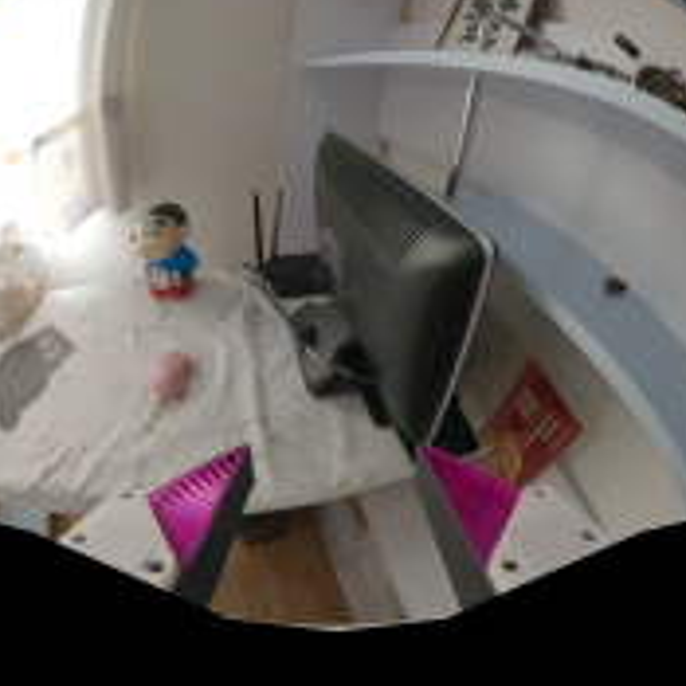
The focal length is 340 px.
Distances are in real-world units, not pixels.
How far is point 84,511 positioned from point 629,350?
74.1 centimetres

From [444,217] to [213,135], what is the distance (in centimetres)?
84.1

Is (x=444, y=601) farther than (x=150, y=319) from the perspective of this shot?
No

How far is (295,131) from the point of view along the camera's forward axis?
2.704ft

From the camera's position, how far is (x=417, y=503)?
0.613 m

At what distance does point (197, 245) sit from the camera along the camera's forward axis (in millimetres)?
1024

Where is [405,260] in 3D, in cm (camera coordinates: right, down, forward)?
(6.1, -8.0, 32.4)

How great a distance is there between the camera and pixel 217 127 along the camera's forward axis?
2.599 ft

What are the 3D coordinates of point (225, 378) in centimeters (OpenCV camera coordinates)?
(-21.7, 6.7, 60.9)

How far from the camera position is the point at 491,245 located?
0.257 metres

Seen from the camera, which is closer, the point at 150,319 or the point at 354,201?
the point at 354,201

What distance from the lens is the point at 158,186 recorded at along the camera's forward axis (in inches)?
33.40

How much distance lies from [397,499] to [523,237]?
1.694ft

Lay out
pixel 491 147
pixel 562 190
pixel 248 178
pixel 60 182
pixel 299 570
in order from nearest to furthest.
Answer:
pixel 562 190
pixel 491 147
pixel 60 182
pixel 248 178
pixel 299 570

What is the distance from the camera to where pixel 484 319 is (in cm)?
68.5

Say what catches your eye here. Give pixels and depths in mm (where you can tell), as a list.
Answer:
- pale desk (96,433): 464 mm
- small figurine (170,256): 670 mm
- large dark monitor (401,268): 331 mm
- red-orange box (527,413): 559 mm
- window (17,119)

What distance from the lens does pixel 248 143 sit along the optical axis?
2.802ft

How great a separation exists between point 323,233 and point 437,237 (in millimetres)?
303
